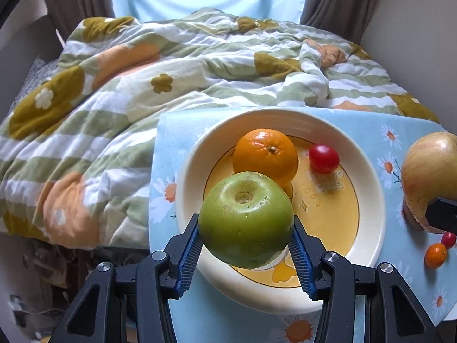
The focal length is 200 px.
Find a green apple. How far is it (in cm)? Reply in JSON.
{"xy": [246, 219], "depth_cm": 8.3}
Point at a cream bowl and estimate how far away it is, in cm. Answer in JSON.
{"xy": [371, 194], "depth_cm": 17.6}
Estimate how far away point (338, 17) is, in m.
0.955
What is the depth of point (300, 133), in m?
0.221
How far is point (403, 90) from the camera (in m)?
0.620
